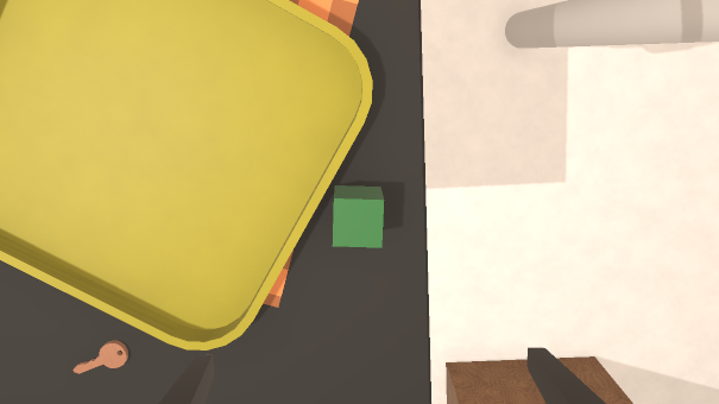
How far should I advance the hand so its fingertips are level with the key at <106, 357> in cm? In the gripper's forward direction, the gap from the tips to the key at <106, 357> measures 17.7cm.
How far should I advance the hand so its fingertips are level with the tray at <144, 118> in cm? In the gripper's forward direction, the gap from the tips to the tray at <144, 118> measures 18.1cm.
How far should I advance the hand so its fingertips are level with pixel <200, 184> in cm? In the gripper's forward direction, the gap from the tips to pixel <200, 184> measures 17.9cm.
How far should I advance the hand so its fingertips are level with pixel <94, 231> in cm? In the gripper's forward direction, the gap from the tips to pixel <94, 231> measures 18.0cm.
How far should I advance the hand so its fingertips are level with the cube at <358, 216> in cm? In the gripper's forward direction, the gap from the tips to the cube at <358, 216> measures 14.8cm.
How far should I advance the hand so its fingertips are level with pixel <54, 310> in cm? In the gripper's forward direction, the gap from the tips to pixel <54, 310> measures 18.3cm.
The key at <106, 357>, left or right of the fingertips, and how much in cm? The lateral shift required before the jaws line up with the key at <106, 357> is 17.3cm left.
